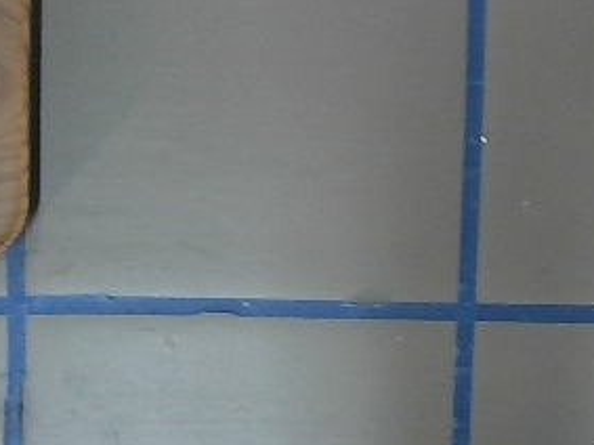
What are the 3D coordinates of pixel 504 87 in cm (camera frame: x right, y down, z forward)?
(11.1, -7.2, 52.0)

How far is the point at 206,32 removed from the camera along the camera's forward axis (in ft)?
1.708

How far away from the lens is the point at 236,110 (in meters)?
0.521

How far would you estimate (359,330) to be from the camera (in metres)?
0.521

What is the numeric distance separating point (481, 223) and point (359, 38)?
0.118 m

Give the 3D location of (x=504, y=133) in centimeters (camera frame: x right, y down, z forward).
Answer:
(11.1, -4.7, 52.1)

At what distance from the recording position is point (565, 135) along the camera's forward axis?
0.521 meters

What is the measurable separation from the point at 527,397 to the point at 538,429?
0.060 ft

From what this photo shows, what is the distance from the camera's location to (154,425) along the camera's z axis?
1.710 feet

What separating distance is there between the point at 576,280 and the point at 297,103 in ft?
0.581

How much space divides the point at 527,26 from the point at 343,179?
0.127 metres

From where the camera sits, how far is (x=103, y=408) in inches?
20.53

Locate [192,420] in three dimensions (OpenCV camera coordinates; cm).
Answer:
(-5.7, 10.7, 52.1)

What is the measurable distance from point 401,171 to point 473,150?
4.0 centimetres

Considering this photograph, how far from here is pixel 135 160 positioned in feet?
1.708

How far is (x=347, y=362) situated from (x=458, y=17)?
193mm

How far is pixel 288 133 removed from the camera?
521 millimetres

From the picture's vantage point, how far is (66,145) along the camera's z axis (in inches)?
20.50
